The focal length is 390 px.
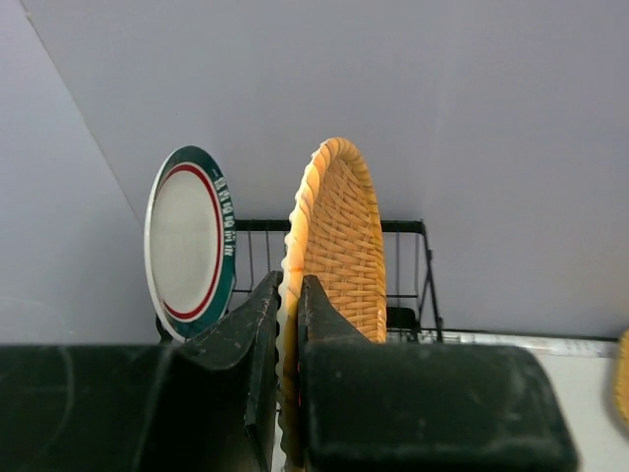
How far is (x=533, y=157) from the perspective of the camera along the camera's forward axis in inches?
15.52

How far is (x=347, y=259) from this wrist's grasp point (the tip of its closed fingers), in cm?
8.0

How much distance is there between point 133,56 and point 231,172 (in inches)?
6.07

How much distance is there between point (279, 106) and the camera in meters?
0.396

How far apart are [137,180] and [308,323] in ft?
1.470

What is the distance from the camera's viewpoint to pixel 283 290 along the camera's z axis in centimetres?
11.8

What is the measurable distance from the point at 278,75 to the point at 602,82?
0.290 m

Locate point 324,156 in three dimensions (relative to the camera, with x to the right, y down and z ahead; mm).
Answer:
(8, -35, 165)

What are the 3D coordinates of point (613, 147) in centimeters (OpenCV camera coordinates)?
(30.0, -9.0, 37.3)

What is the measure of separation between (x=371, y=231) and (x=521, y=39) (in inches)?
8.93

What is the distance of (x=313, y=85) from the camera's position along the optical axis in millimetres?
376

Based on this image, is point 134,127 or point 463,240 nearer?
point 134,127

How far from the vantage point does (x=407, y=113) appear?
1.255ft

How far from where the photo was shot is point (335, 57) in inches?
13.98

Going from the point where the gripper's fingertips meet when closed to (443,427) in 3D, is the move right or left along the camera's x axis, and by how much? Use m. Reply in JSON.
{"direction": "right", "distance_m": 0.016}

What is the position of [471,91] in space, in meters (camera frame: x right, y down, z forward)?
(0.153, -0.138, 0.357)

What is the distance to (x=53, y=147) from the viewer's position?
1.260ft

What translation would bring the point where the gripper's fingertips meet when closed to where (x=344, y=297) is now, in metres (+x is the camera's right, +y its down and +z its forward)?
(0.027, 0.017, 0.076)

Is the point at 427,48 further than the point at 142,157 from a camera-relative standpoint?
No

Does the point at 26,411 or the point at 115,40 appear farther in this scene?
the point at 115,40

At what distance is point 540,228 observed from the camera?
0.457 m

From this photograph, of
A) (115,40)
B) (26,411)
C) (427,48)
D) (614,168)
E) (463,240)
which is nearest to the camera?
(26,411)

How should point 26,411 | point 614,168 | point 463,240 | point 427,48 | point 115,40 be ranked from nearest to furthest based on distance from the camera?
point 26,411
point 427,48
point 115,40
point 614,168
point 463,240

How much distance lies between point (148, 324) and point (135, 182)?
211 mm

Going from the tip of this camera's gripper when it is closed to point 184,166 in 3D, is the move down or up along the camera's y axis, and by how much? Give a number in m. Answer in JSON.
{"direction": "up", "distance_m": 0.090}

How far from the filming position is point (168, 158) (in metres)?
0.341
